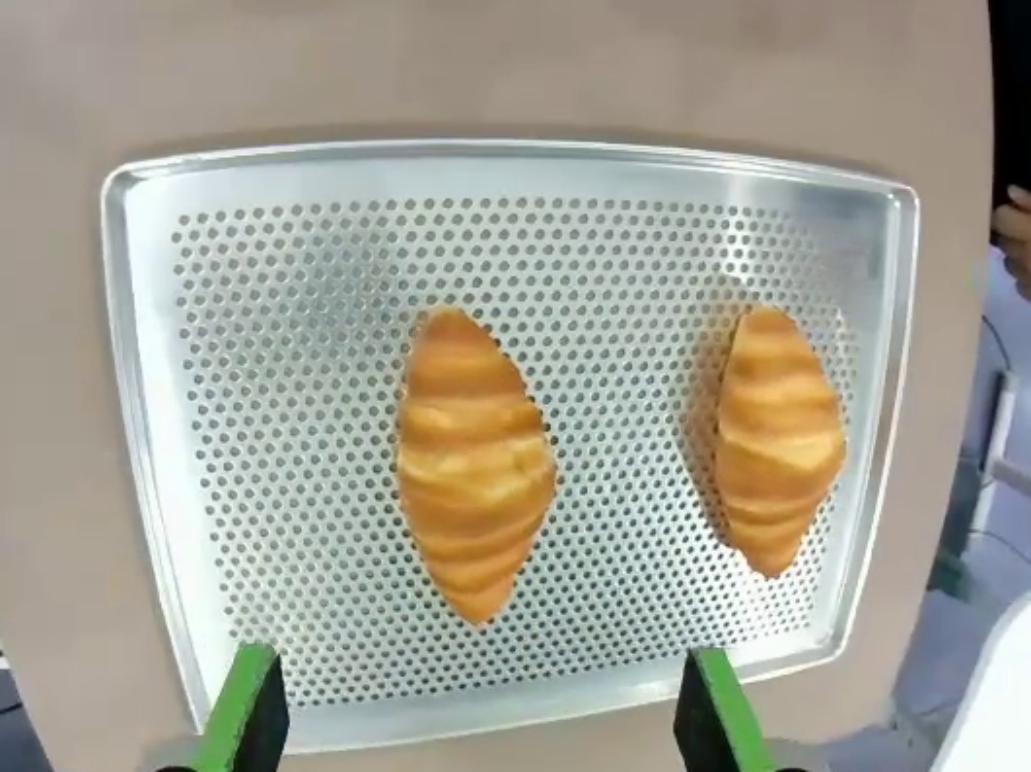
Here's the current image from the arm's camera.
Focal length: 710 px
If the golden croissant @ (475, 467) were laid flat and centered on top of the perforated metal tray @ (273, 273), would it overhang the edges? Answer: no
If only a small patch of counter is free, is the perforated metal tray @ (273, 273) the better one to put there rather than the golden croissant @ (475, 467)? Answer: no
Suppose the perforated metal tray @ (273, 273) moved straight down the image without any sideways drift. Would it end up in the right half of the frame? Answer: no
